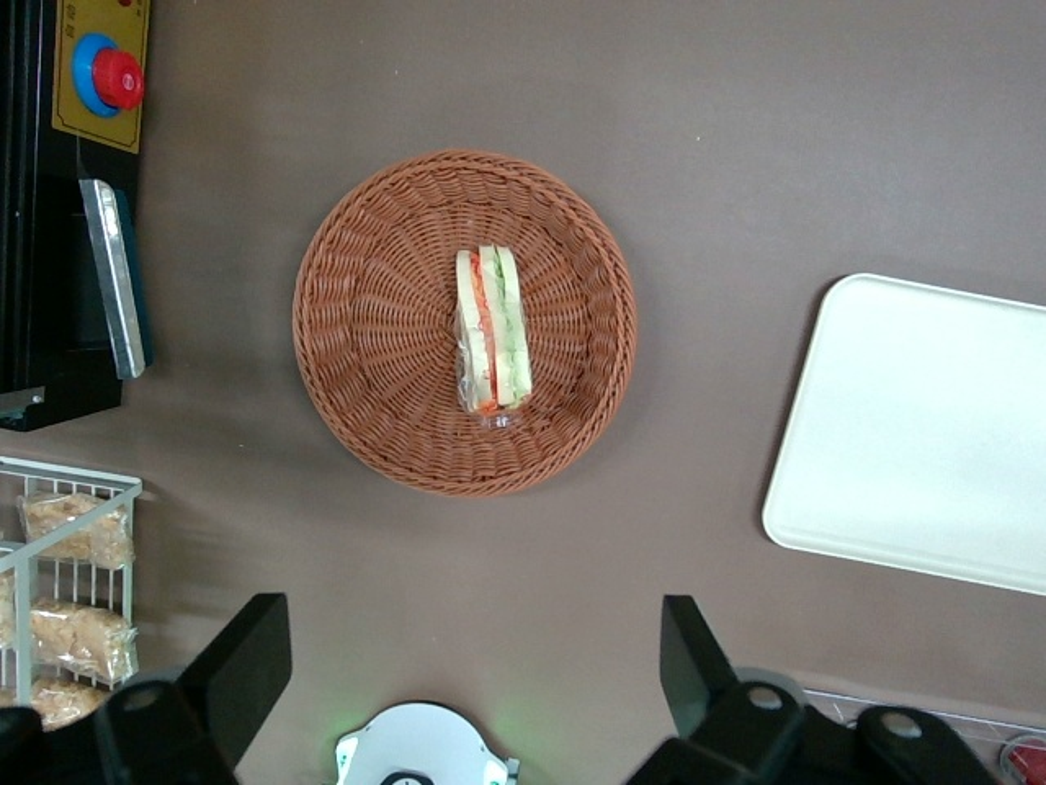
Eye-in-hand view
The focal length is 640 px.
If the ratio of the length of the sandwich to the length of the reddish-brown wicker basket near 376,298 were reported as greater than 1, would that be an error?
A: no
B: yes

B: yes

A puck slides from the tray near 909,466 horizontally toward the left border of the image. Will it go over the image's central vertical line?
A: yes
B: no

A: yes

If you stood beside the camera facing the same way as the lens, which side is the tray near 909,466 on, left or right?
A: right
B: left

A: right

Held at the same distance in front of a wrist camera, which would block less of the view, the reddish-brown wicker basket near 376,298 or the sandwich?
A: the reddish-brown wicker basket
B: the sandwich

B: the sandwich

